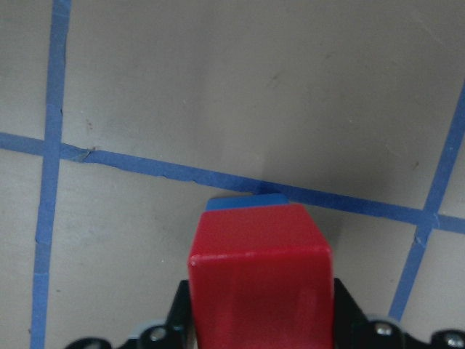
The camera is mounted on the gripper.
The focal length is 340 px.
### vertical gripper-frame offset to the red block?
0.027 m up.

### Find the depth of the red block.
0.124 m.

